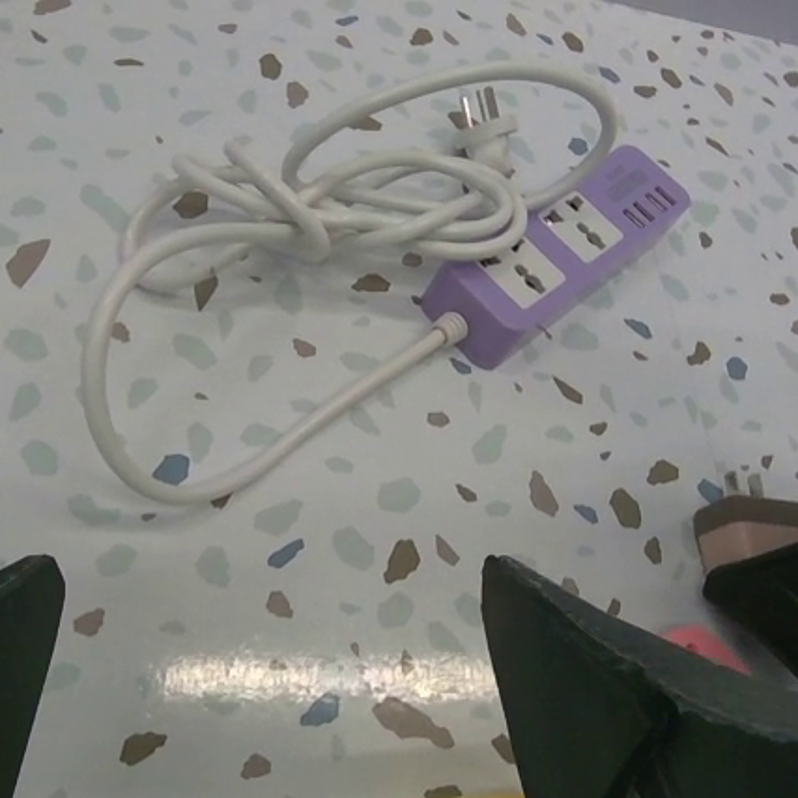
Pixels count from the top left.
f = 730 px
### Of the plug @ (748, 524) or the purple power strip @ (627, 204), which one would someone be wrong to call the one on the left in this photo?
The plug

### A person stands across from the camera looking straight at it. To that person, is the plug @ (748, 524) on the left or right side of the purple power strip @ (627, 204)?
Left

